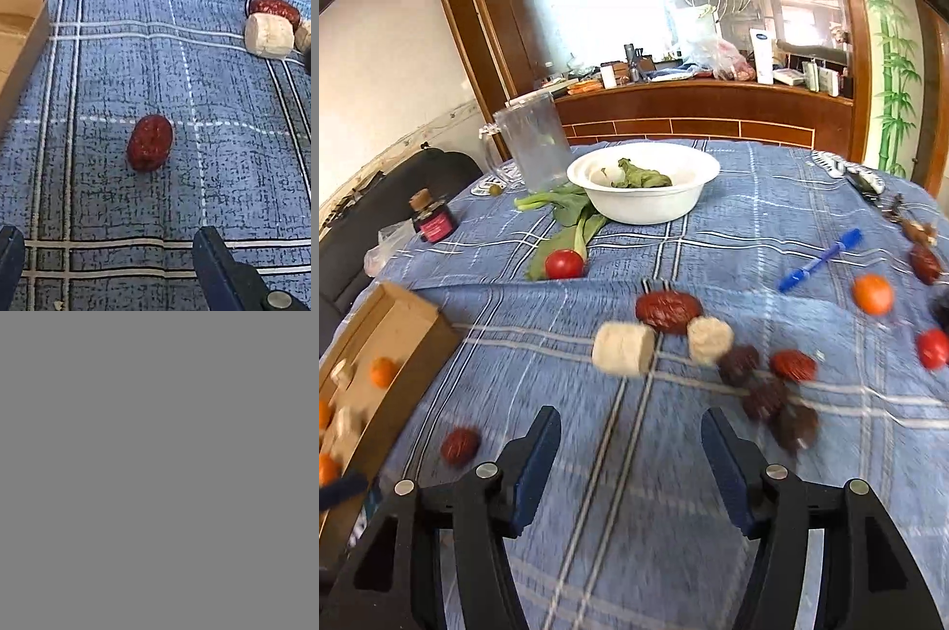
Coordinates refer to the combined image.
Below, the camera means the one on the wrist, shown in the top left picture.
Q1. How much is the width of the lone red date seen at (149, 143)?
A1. 2.2 centimetres

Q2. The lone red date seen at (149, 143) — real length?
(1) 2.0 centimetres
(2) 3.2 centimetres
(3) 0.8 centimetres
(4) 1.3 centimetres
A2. 2

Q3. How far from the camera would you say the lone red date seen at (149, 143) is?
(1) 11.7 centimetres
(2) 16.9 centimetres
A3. 2

